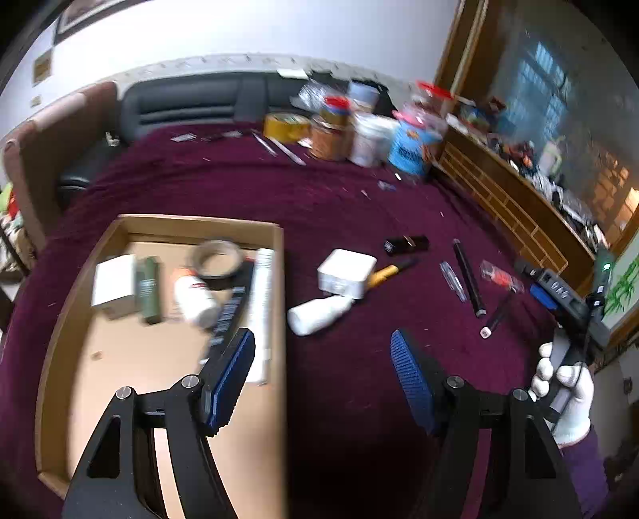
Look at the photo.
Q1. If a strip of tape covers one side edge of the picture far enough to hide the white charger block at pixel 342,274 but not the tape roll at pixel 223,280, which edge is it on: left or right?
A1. Right.

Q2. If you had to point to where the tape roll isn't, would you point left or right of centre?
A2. Right.

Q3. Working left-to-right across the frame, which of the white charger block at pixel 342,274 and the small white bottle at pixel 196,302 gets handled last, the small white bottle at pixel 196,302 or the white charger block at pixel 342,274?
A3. The white charger block.

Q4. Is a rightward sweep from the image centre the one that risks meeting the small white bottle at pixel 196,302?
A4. No.

